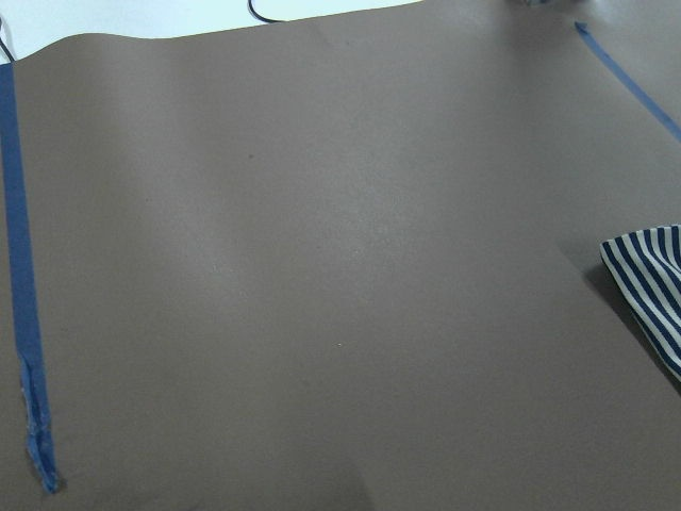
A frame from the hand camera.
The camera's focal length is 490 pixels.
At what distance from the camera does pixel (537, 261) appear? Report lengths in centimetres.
26.2 centimetres from the camera.

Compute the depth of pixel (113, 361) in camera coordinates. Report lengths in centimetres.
I'd say 21.2 centimetres.

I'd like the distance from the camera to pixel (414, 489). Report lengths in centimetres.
That's 19.7 centimetres.

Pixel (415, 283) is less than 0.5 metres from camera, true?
yes

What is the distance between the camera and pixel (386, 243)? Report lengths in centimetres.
Roughly 25.9 centimetres from the viewpoint.

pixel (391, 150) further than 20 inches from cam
no

